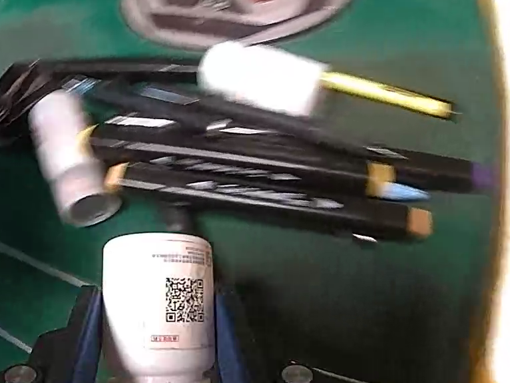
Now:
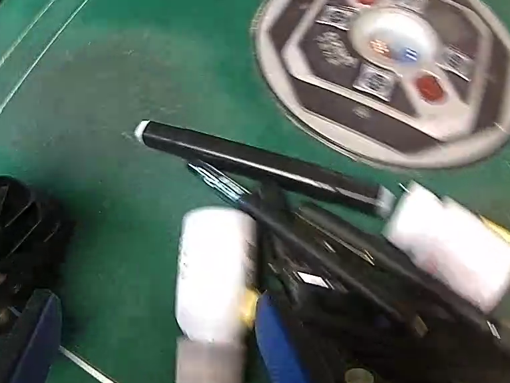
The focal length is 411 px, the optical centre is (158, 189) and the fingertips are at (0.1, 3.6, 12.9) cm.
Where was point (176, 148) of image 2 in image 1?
[52, 70]
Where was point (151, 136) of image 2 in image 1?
[39, 67]
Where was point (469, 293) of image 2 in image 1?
[277, 106]
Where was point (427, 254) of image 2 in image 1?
[235, 89]
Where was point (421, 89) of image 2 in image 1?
out of view
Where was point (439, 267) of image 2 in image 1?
[246, 94]
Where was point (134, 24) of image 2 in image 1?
[39, 5]
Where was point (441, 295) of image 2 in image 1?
[256, 115]
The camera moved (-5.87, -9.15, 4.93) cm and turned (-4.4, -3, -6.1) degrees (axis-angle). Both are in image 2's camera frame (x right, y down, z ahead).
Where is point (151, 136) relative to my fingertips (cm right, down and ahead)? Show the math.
Same point in image 1: (39, 67)
Lens distortion: too large to triangulate
Depth by eye ≈ 23.7 cm
Right of the camera = (x − centre x) × depth ÷ focal length = (151 − 158) × 23.7 ÷ 411 = -0.4 cm
Down from the camera = (y − centre y) × depth ÷ focal length = (136 − 189) × 23.7 ÷ 411 = -3.1 cm
Offset = (right, down, depth) − fingertips = (-0.4, -3.1, 23.7) − (0.1, 3.6, 12.9) = (-0.5, -6.7, 10.8) cm
Would closing now pinch that exact spot? no
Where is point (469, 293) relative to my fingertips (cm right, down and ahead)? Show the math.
Same point in image 1: (277, 106)
Lens distortion: too large to triangulate
Depth by eye ≈ 13.5 cm
Right of the camera ≈ 13.4 cm
Down from the camera ≈ 4.5 cm
Offset = (right, down, depth) − fingertips = (13.4, 4.5, 13.5) − (0.1, 3.6, 12.9) = (13.3, 0.9, 0.6) cm
Would closing now pinch that exact spot? no
